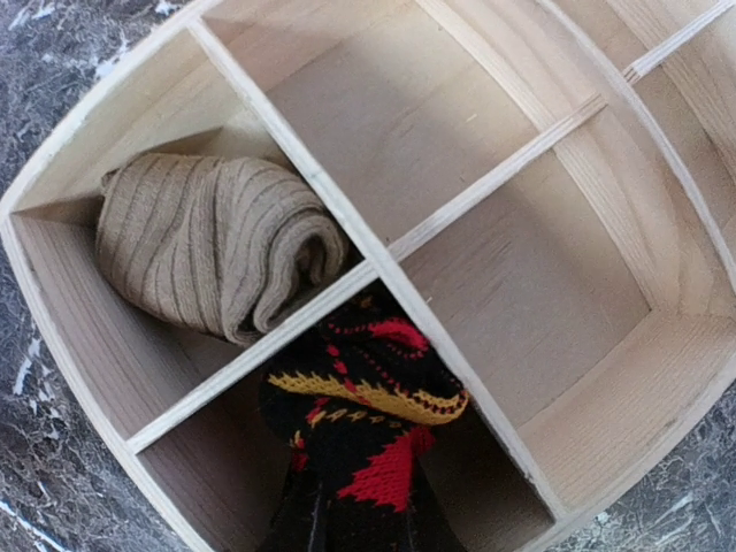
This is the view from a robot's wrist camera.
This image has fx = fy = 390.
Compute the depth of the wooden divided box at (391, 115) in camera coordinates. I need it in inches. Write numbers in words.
Five inches
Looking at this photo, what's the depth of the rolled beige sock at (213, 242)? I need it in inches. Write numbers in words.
Four inches
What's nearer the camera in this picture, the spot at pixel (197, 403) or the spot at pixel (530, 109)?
The spot at pixel (197, 403)
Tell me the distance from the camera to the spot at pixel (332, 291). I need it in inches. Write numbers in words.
Three inches
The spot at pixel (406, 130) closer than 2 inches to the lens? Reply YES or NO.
NO
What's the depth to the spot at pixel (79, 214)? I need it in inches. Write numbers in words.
Four inches
